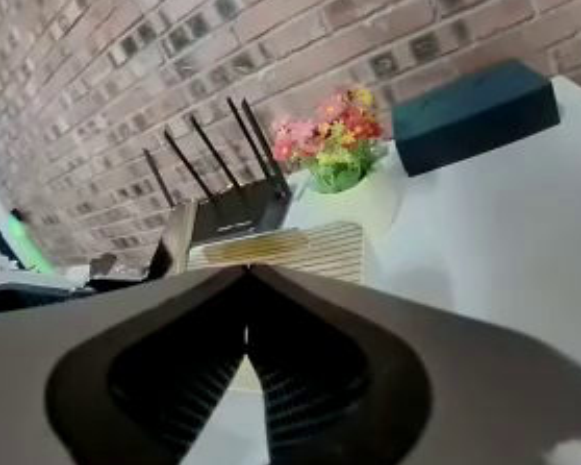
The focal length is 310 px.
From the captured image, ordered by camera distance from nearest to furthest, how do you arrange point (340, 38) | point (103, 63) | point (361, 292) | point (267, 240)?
point (361, 292), point (267, 240), point (340, 38), point (103, 63)

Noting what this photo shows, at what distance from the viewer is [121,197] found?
945 mm

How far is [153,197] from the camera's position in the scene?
893mm

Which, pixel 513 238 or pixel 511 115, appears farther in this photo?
pixel 511 115

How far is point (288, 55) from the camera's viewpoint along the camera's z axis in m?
0.526

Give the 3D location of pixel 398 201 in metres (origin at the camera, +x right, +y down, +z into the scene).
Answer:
(0.150, -0.038, 0.436)

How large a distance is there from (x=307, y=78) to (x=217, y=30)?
0.211 metres

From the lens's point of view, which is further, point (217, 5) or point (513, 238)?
point (217, 5)

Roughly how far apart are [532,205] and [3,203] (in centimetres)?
214.1

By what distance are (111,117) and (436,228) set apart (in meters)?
0.819

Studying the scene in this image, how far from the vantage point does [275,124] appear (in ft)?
2.073

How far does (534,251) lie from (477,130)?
0.200 m

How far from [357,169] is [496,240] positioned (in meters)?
0.173

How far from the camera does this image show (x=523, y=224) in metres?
0.301

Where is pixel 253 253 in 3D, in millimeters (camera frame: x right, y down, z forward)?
(-32, 19, 283)

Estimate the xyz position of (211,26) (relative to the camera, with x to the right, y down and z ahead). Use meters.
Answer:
(-0.158, -0.402, 0.517)

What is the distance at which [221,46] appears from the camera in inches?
21.38

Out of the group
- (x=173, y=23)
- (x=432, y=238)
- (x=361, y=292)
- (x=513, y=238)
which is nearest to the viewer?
(x=361, y=292)

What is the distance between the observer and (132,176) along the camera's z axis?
86.4cm

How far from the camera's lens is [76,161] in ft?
3.003

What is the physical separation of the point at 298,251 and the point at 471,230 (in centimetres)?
20.5

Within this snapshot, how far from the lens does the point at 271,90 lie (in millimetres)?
583

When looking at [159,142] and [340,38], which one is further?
[159,142]
